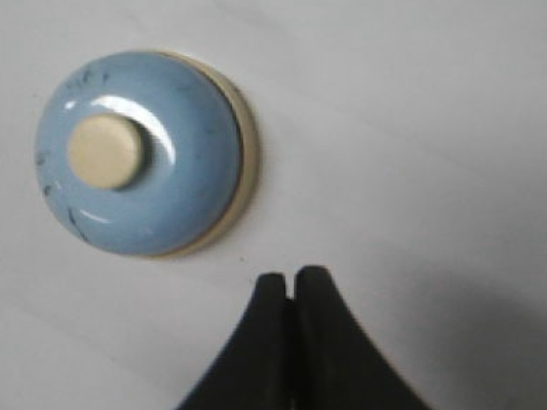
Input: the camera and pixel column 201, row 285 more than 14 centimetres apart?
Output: yep
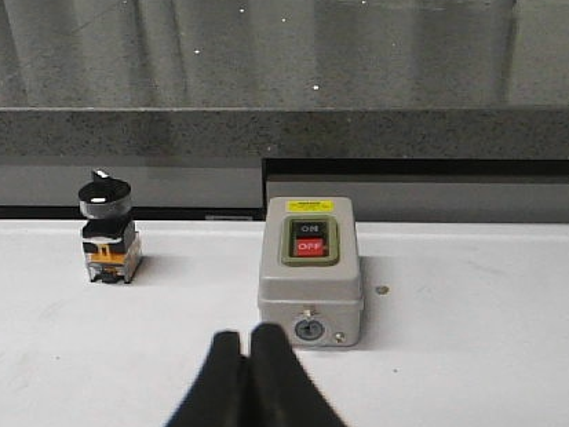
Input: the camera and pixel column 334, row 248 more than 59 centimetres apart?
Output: nope
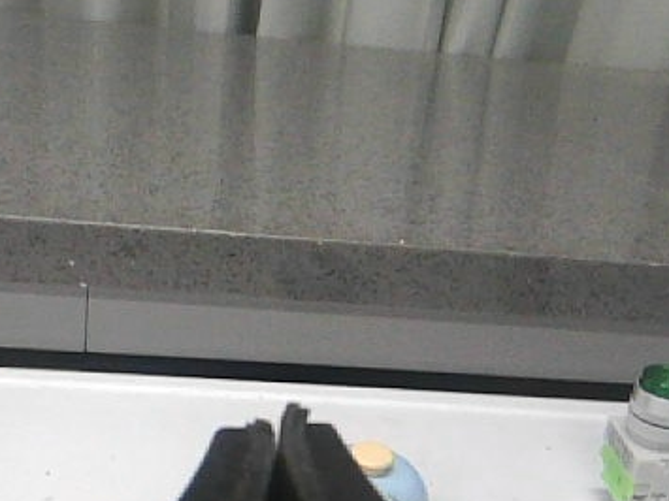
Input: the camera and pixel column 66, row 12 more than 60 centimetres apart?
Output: yep
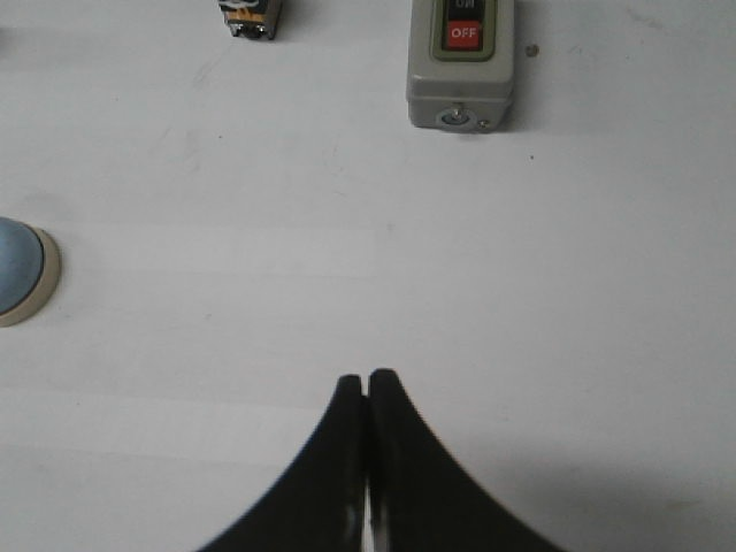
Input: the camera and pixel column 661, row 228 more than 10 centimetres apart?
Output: yep
